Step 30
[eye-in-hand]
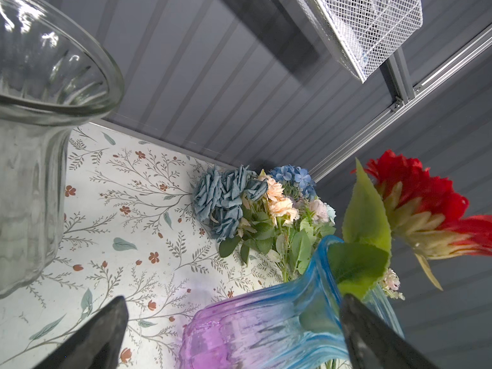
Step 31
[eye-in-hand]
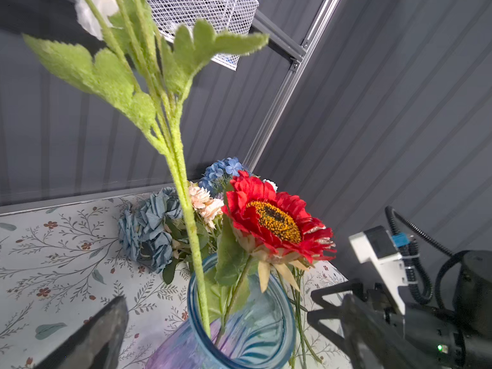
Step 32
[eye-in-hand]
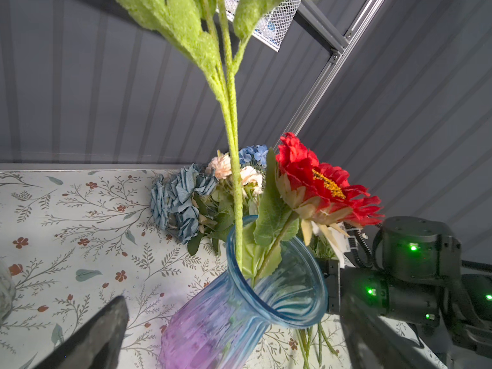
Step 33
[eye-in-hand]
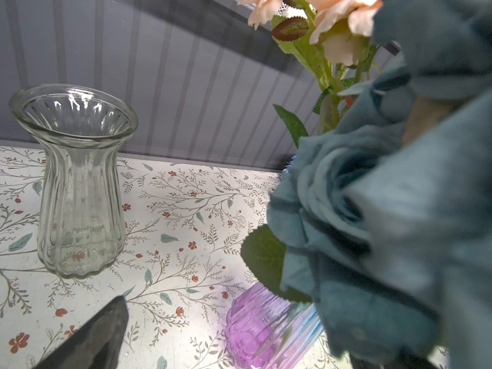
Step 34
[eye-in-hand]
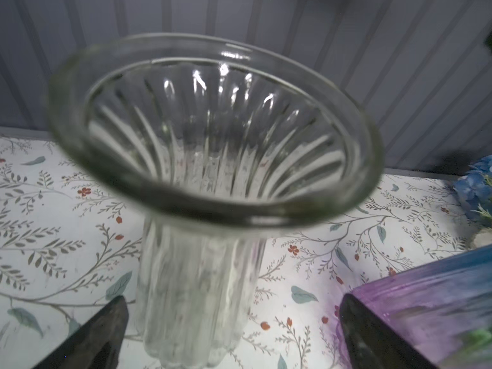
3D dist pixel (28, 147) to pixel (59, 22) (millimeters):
169
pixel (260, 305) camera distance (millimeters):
235
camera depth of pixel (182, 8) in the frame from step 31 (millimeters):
318
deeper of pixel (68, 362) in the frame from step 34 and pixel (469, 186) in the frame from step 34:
pixel (469, 186) in the frame from step 34
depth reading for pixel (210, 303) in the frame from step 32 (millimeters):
210
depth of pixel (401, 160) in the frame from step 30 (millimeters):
152
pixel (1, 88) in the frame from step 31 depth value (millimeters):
292
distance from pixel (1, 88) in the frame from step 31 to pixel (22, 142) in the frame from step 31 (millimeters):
88
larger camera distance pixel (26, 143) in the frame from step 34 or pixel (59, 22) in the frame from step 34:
pixel (26, 143) in the frame from step 34
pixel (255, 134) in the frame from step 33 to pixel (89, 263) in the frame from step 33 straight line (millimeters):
513
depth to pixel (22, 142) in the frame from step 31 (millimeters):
344
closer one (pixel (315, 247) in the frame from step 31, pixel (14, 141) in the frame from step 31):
pixel (315, 247) in the frame from step 31
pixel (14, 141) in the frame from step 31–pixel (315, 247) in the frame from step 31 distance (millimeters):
488
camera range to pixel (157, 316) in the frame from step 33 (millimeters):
289
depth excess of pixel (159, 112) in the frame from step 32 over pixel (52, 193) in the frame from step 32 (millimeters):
133
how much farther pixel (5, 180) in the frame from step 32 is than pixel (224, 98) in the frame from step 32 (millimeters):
190
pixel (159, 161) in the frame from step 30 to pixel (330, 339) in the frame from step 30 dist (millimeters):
389
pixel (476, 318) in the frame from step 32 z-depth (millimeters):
236
